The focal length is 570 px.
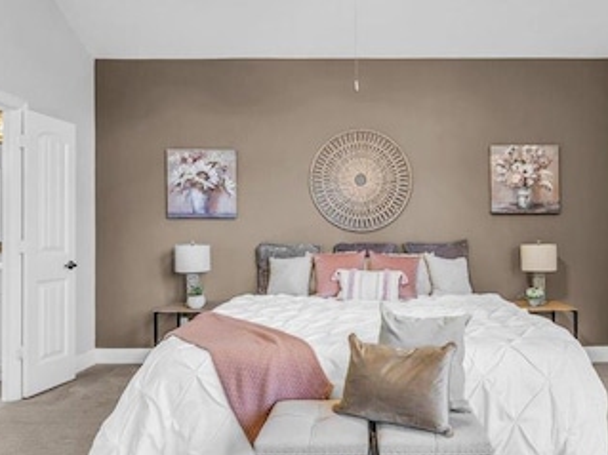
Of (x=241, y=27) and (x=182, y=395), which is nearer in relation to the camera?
(x=182, y=395)

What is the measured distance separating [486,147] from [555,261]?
1.18 meters

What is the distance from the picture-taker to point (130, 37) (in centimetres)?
511

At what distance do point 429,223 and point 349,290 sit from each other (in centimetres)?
120

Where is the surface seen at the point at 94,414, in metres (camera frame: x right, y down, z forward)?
(-1.34, 1.22, 3.86)

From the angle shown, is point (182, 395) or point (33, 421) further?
point (33, 421)

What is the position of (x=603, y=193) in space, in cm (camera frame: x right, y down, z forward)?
(270, -31, 482)

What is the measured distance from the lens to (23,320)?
427 centimetres

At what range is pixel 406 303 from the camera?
3.76 m

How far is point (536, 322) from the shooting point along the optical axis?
2.97m

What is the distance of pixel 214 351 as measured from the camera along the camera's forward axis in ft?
8.49

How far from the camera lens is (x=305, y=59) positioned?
5.13 meters

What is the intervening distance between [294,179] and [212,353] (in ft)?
9.00

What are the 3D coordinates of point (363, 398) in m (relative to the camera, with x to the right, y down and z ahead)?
(0.23, 0.66, 2.14)

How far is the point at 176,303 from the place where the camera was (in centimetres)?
523

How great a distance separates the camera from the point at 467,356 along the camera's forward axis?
2.46 meters

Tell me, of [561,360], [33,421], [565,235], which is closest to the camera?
[561,360]

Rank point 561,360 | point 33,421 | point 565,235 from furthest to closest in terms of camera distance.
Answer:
1. point 565,235
2. point 33,421
3. point 561,360

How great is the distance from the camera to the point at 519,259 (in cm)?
487

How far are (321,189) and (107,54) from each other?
2244 mm

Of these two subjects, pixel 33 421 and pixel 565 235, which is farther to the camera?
pixel 565 235

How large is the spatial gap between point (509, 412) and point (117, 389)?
3121 mm

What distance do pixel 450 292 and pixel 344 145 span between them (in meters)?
1.62
